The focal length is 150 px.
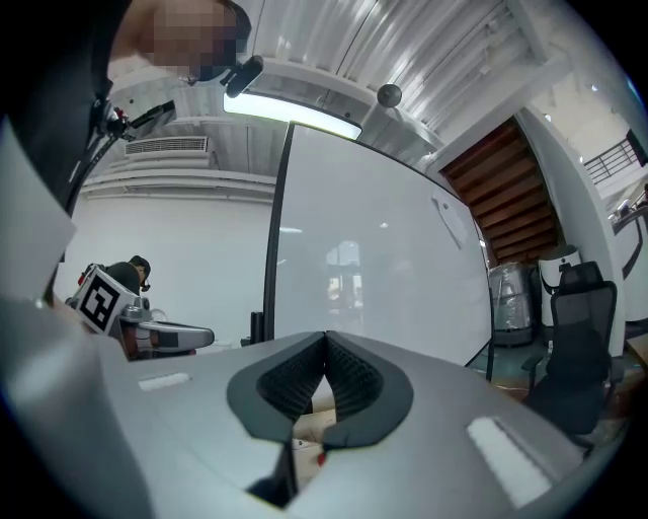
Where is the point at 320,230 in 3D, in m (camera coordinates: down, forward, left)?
(-0.060, 0.333, 0.011)

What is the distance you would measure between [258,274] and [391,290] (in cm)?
192.8

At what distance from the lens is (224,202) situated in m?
1.988

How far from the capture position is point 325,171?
1.263 feet

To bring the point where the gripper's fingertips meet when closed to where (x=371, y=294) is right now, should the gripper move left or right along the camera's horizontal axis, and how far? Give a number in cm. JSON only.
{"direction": "right", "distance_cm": 11.3}

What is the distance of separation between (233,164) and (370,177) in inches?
87.87

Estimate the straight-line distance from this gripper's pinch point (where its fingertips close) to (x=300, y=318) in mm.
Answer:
179

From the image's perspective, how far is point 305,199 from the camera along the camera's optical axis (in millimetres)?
339

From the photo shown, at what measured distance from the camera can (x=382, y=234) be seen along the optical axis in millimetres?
400

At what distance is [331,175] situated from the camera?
0.389 meters

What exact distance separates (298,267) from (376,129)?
1.893m

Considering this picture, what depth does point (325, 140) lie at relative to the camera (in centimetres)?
42.6

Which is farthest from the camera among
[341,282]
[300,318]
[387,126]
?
[387,126]

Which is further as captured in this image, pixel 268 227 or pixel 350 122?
pixel 268 227

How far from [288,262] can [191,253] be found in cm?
220.7

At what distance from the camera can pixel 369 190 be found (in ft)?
1.407

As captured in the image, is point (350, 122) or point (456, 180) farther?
point (456, 180)

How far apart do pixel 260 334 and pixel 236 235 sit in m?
2.123

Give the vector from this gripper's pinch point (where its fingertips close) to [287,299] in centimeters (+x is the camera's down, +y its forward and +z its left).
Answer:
(2.4, 16.4, 6.3)

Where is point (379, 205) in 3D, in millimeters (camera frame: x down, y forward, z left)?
(-156, 427, -161)

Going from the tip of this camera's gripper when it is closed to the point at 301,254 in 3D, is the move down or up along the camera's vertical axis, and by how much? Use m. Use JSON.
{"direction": "up", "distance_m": 0.058}

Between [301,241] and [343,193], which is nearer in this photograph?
[301,241]

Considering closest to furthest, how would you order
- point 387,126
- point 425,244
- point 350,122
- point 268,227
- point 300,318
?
point 300,318 < point 425,244 < point 350,122 < point 387,126 < point 268,227

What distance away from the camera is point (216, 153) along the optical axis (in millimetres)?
1524

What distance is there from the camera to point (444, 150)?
1.215 meters

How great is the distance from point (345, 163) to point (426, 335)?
1.891ft

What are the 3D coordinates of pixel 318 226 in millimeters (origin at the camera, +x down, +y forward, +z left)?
(-69, 334, 15)
